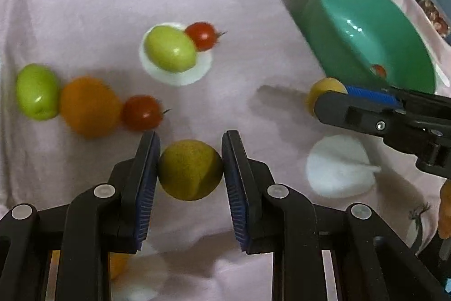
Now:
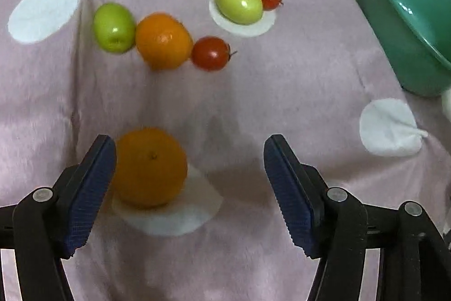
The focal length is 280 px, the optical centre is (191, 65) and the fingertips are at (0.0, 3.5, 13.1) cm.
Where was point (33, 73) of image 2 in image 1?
out of view
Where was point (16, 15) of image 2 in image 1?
out of view
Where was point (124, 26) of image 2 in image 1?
[47, 93]
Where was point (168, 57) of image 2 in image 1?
[95, 125]
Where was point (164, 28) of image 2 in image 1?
[87, 94]
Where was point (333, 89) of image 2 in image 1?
[276, 133]
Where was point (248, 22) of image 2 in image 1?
[182, 70]
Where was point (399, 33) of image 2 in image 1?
[345, 61]
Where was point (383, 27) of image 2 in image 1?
[328, 56]
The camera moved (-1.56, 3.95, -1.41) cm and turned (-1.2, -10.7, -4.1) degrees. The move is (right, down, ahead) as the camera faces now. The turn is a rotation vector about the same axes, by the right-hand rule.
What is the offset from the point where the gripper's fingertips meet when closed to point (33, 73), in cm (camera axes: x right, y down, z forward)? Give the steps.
Same point in image 1: out of view, so can't triangulate
Depth: about 17.3 cm
Right of the camera: about -11.0 cm
Down from the camera: about 0.6 cm
From the fingertips = (right, down, depth) - fingertips = (-11.0, 0.6, 17.3) - (0.0, 3.5, 13.1) = (-11.0, -2.9, 4.2) cm
Would closing now pinch that exact spot? no
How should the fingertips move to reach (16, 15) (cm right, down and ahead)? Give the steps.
Same point in image 1: out of view, so can't triangulate
Depth: about 20.7 cm
Right of the camera: about -15.3 cm
Down from the camera: about -4.4 cm
From the fingertips = (right, down, depth) - fingertips = (-15.3, -4.4, 20.7) - (0.0, 3.5, 13.1) = (-15.3, -7.9, 7.6) cm
Would closing now pinch that exact spot? no
